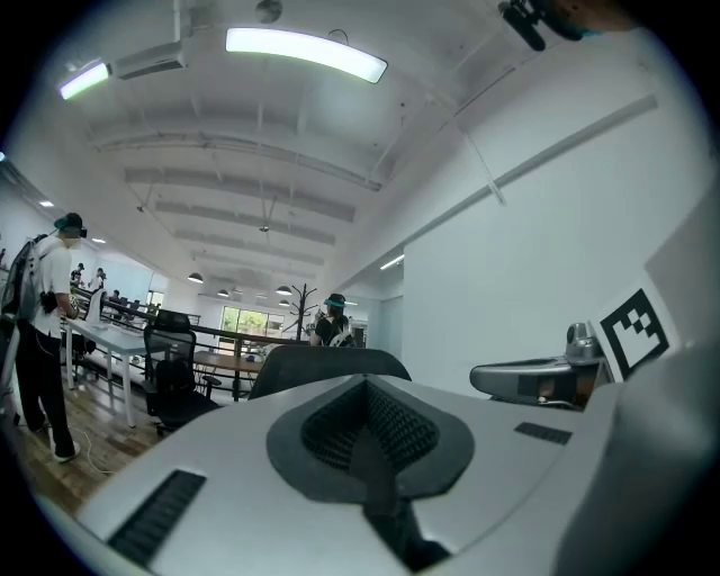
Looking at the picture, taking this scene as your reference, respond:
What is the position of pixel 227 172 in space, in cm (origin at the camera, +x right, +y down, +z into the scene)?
(-259.2, -220.6, 234.1)

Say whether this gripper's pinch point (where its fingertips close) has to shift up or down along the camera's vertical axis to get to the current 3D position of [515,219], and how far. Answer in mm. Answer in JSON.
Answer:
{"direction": "up", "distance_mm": 454}

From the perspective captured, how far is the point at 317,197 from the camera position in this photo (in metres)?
3.147

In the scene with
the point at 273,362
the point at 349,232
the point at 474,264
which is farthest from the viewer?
the point at 349,232

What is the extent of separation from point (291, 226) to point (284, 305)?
2.470 meters

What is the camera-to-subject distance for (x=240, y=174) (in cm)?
244.6

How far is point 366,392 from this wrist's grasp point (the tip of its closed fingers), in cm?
1.9

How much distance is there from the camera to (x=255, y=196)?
280.7cm

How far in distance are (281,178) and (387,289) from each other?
3.719m

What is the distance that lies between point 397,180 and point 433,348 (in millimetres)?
2084

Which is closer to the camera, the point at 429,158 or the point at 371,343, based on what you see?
the point at 429,158

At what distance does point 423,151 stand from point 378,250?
1330mm

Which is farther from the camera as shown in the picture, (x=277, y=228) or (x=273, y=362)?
(x=277, y=228)

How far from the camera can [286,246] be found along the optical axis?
4.820 m

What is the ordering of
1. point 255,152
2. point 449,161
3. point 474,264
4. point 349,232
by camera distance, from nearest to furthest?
point 474,264 < point 449,161 < point 255,152 < point 349,232

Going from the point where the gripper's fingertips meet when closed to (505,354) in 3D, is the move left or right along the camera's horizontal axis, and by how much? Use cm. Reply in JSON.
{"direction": "right", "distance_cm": 73.0}

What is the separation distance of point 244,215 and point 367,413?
495.8 centimetres

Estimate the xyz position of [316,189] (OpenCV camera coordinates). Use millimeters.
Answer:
(-911, -1895, 2922)

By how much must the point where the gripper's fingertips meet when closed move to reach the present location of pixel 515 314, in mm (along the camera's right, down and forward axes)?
(775, 80, 598)

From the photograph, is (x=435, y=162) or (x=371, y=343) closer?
(x=435, y=162)

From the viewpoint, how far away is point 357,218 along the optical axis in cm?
331.6

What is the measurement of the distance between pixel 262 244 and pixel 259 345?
370.9 cm

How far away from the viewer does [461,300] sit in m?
1.042

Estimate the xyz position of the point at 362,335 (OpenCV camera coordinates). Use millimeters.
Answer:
(-27, 761, 2683)

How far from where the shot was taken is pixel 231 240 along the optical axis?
13.872 ft

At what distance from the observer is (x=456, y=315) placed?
3.479 ft

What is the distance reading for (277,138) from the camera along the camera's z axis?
1.656m
